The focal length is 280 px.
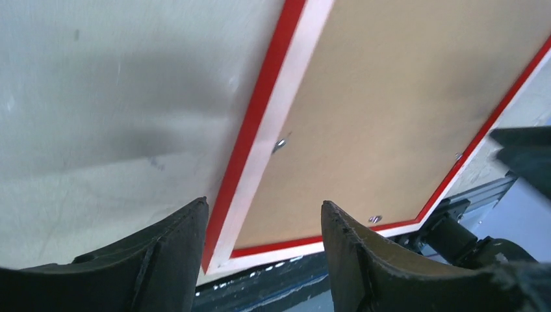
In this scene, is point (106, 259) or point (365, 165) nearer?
point (106, 259)

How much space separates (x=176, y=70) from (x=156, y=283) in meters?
0.103

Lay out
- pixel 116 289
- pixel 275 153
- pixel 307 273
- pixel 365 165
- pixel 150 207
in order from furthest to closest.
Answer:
1. pixel 307 273
2. pixel 365 165
3. pixel 275 153
4. pixel 150 207
5. pixel 116 289

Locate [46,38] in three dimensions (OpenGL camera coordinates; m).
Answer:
(-0.094, 0.048, -0.111)

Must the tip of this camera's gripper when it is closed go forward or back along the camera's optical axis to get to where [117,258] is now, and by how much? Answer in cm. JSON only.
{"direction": "back", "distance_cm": 7.7}

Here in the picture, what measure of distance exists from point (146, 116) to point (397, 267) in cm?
13.7

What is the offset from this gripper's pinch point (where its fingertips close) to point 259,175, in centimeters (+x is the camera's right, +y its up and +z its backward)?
(-0.7, 1.2, -5.3)

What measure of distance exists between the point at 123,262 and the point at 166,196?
0.396 feet

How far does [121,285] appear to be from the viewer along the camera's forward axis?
0.207 feet

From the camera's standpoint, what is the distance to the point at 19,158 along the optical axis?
0.129 m

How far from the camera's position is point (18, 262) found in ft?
0.515

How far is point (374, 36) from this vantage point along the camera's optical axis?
0.194 metres

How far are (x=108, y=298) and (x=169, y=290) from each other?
3.6 cm

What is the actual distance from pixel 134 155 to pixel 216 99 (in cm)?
5.5

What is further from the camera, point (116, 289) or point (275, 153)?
point (275, 153)

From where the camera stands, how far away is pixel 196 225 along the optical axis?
122mm

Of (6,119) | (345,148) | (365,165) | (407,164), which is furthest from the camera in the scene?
(407,164)

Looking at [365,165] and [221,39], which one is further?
[365,165]

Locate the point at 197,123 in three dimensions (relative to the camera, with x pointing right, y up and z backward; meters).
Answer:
(-0.048, 0.021, -0.164)

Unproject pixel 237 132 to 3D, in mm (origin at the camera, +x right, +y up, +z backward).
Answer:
(-28, 17, -182)

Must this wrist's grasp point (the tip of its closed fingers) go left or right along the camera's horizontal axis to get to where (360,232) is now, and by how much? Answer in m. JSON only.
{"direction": "right", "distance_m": 0.036}

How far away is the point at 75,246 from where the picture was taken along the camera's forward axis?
0.169 m

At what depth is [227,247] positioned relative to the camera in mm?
230

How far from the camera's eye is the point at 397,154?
11.80 inches

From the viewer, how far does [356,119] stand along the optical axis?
0.234 m

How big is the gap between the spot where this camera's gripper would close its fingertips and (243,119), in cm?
5.9

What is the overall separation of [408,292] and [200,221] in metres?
0.099
